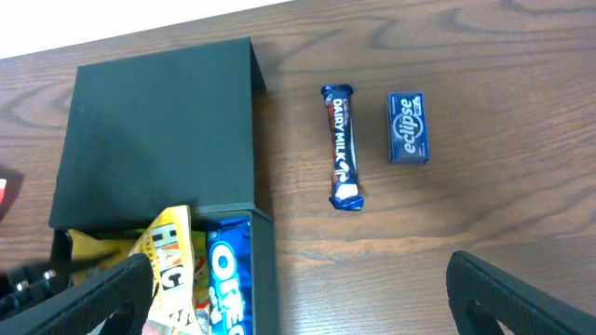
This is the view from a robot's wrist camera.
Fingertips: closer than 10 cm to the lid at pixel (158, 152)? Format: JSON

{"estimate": false}

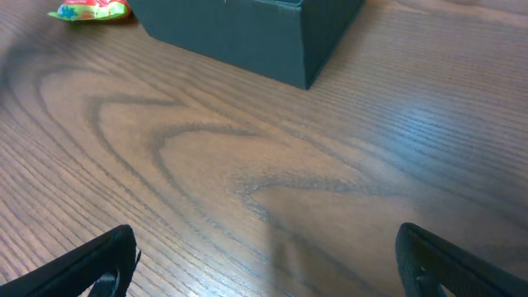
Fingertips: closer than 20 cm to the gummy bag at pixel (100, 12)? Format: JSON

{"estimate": false}

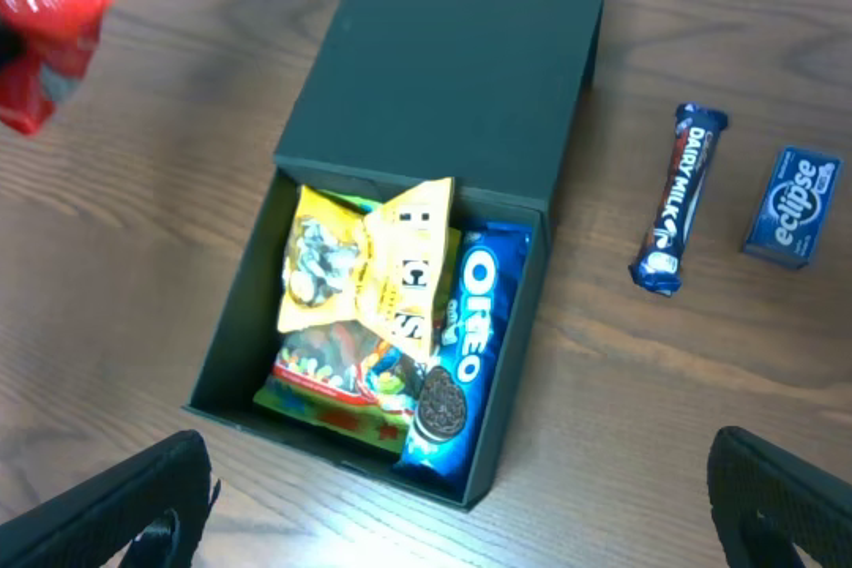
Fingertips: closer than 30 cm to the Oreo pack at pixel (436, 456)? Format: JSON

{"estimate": true}

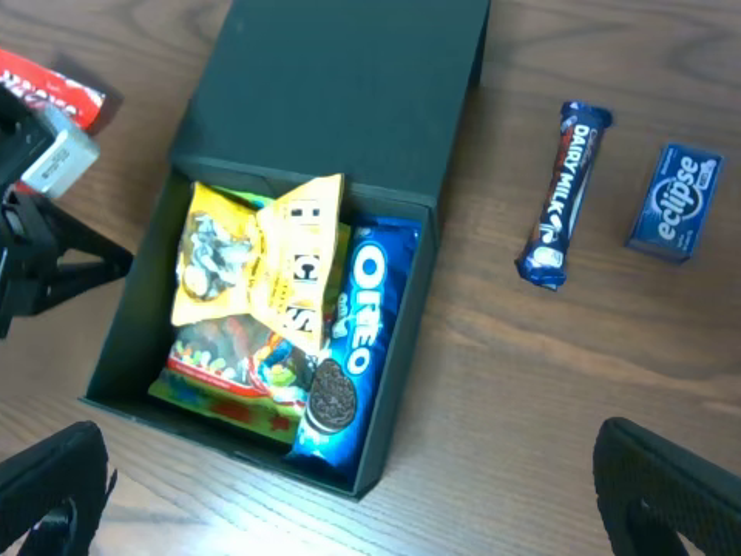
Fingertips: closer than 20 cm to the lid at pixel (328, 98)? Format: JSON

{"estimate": false}

